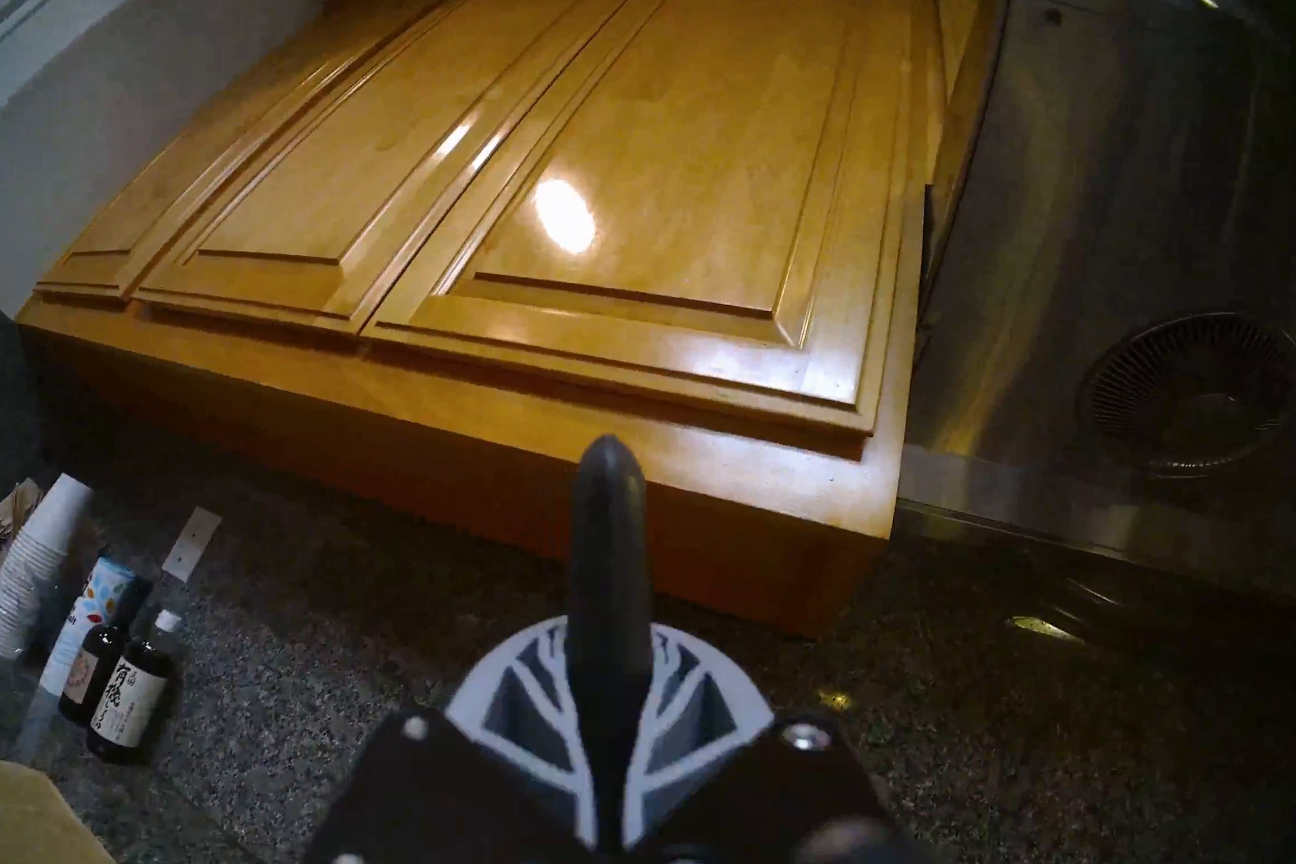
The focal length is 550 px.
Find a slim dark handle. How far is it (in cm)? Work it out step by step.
Location: (610, 594)
Opposite edges: (566, 643), (650, 642)
Apparent size = sqrt((650 - 566)^2 + (643 - 642)^2) = 84 px
Real size ≈ 1.6 cm
Depth = focal length * real size / apparent size = 550 * 1.6 / 84 = 10.5 cm
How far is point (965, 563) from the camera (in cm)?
55.6
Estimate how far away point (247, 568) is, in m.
0.73
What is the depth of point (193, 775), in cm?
59.2
